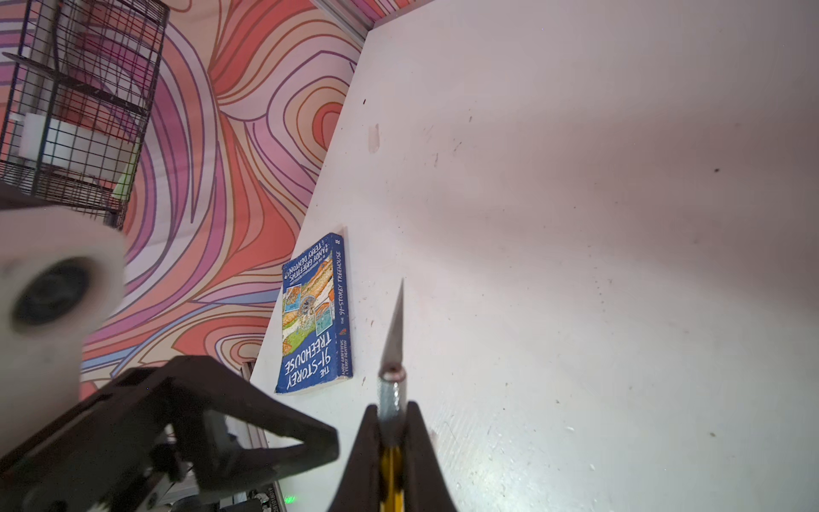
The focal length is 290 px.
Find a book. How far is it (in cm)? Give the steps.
Position in the image: (317, 358)
Edges: (305, 251), (314, 385)
Size in pixels = √((314 − 305)² + (385 − 251)²) = 134 px
Actual size ≈ 19.5 cm
Depth = focal length × actual size / size in pixels = 290 × 19.5 / 134 = 42.2 cm
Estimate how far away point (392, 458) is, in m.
0.070
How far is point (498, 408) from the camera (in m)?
0.225
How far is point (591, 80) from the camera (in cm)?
22.9
